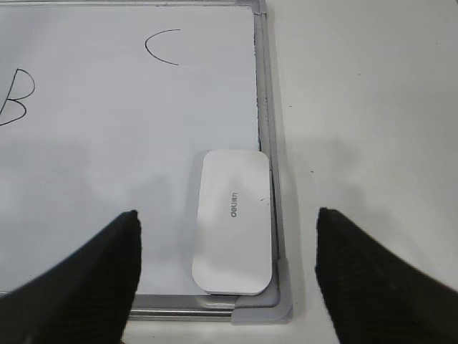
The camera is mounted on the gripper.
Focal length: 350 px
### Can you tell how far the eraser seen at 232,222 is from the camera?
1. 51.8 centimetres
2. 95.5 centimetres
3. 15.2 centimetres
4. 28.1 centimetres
4.

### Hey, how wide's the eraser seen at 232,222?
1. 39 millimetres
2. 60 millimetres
2.

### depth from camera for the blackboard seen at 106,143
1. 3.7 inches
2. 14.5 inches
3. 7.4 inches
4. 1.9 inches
2.

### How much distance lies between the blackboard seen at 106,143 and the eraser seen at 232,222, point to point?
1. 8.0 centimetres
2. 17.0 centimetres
2.

